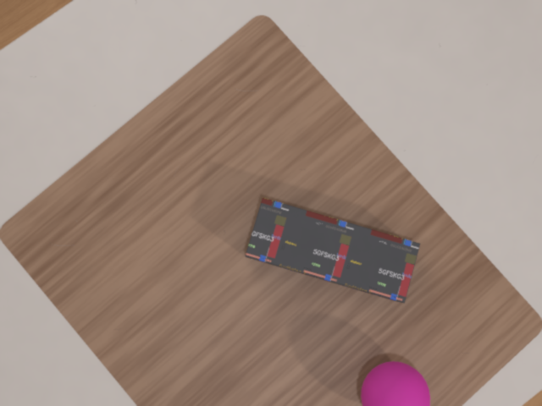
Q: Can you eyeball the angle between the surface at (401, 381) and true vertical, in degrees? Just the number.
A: 54
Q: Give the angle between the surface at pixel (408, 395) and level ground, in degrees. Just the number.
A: 16
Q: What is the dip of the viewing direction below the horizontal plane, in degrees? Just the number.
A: 83
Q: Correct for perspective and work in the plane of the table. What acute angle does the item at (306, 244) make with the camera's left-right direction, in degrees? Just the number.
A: 16
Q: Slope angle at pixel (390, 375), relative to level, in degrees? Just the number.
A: 51
